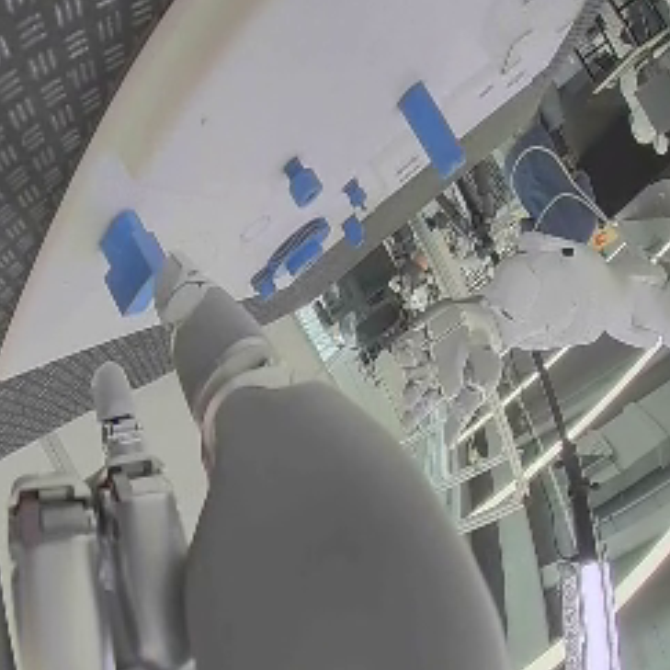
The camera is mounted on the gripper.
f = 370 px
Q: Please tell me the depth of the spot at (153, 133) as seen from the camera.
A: 8.9 cm.
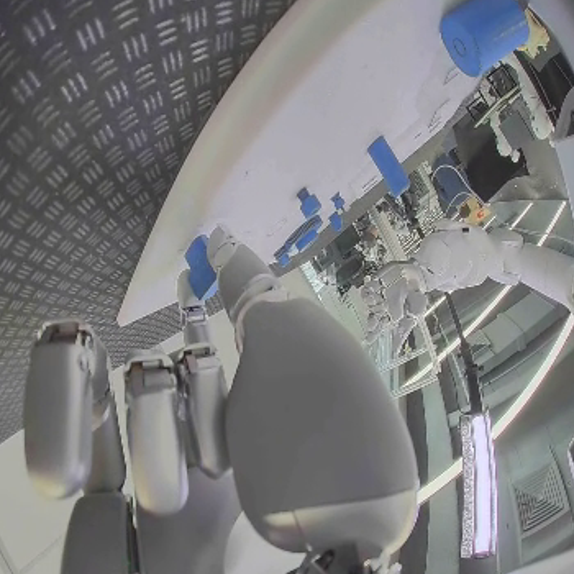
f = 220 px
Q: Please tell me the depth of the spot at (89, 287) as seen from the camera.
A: 8.8 cm.
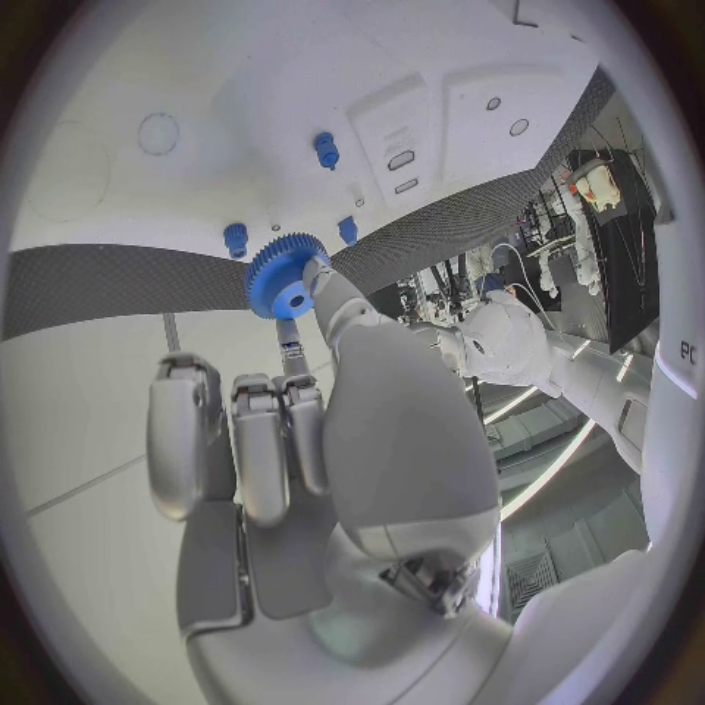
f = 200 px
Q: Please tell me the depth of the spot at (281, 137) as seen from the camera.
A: 9.3 cm.
